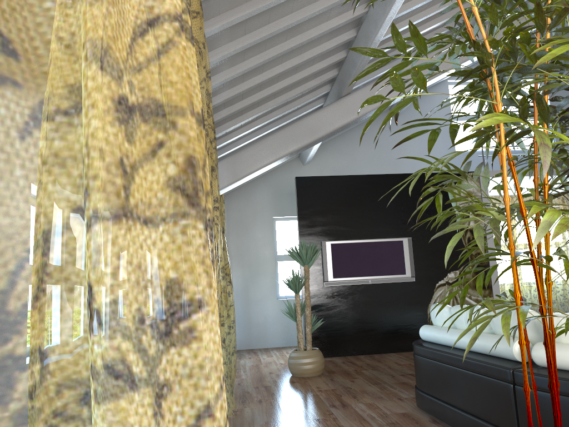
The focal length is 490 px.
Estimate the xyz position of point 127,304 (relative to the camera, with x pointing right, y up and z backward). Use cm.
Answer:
(-378, -219, -1187)

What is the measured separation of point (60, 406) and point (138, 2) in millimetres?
9646

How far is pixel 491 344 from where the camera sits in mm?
2872

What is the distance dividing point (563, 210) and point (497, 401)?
1.78 m

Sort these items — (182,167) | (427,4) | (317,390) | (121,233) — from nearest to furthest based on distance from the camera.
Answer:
(317,390) < (427,4) < (121,233) < (182,167)

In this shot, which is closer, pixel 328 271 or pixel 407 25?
pixel 407 25

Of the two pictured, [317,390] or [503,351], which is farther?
[317,390]

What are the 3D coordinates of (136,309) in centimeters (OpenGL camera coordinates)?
(-345, -224, -1154)

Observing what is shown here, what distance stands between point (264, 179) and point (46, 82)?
3809 mm

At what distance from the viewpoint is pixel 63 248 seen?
1243 centimetres

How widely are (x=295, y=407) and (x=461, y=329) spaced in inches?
62.6

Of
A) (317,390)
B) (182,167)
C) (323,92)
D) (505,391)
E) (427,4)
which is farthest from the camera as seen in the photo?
(182,167)

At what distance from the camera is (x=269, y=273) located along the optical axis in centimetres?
867

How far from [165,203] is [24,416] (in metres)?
9.05

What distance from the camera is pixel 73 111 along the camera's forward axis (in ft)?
41.0

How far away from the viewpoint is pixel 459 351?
3234mm

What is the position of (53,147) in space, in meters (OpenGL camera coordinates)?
(-5.57, 1.60, -11.85)

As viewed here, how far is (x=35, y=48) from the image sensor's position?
626 centimetres

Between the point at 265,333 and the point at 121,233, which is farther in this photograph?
the point at 121,233

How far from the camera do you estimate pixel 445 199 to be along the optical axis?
24.4 feet

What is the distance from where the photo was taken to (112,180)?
41.5ft

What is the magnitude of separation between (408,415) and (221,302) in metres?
6.83

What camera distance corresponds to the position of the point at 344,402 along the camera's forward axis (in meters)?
4.18
